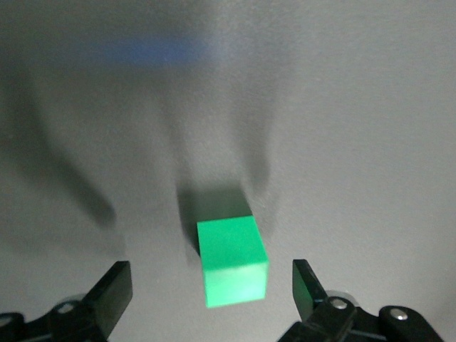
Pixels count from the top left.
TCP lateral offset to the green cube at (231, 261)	0.011 meters right.
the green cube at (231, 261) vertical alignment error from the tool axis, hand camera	0.019 meters up.
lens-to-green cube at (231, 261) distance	0.143 meters.
